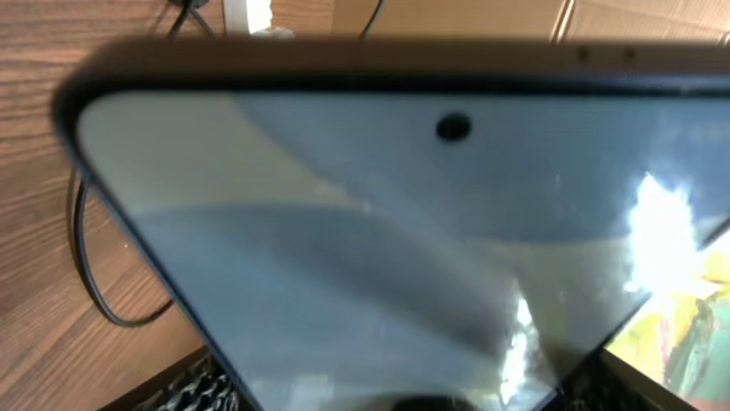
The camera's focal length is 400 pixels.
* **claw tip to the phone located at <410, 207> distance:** 55 millimeters.
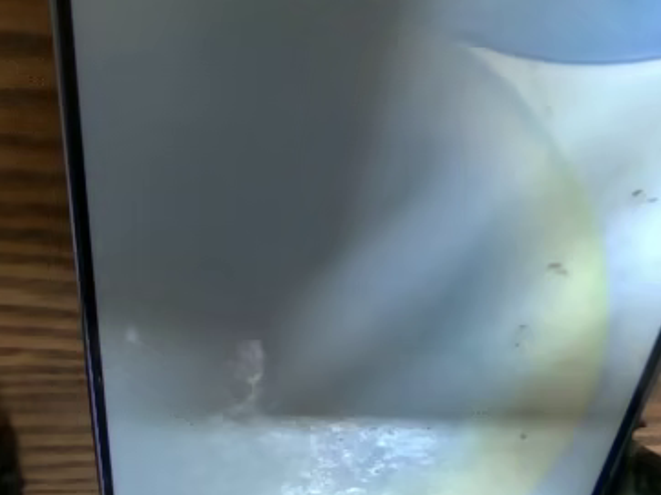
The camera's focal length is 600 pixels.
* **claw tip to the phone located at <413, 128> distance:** 60 millimeters.
